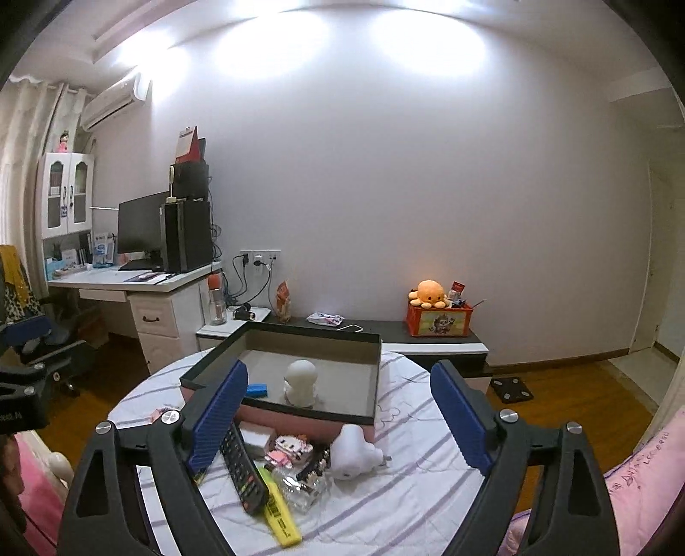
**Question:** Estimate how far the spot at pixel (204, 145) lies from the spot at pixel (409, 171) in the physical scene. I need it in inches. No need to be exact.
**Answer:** 45

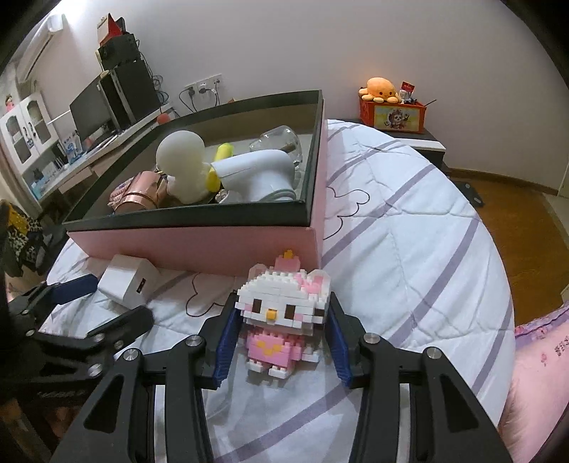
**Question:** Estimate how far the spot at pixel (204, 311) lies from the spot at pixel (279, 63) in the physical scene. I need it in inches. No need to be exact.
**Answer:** 48

